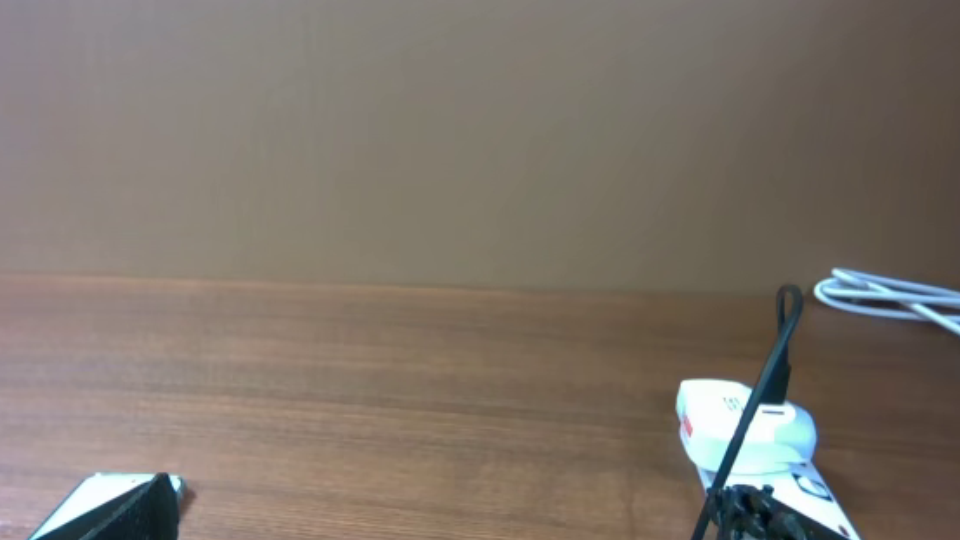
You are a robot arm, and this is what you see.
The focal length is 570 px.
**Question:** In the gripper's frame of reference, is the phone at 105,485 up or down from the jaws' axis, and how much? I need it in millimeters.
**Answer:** Down 180 mm

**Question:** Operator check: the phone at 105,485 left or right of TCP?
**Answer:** Left

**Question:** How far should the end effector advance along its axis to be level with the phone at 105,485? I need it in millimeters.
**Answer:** ~201 mm

